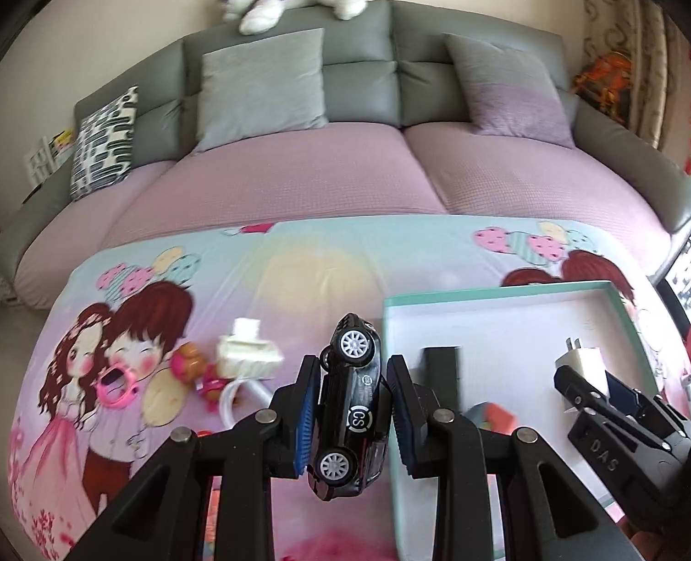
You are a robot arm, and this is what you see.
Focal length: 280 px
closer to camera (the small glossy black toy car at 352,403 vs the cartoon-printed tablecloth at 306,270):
the small glossy black toy car
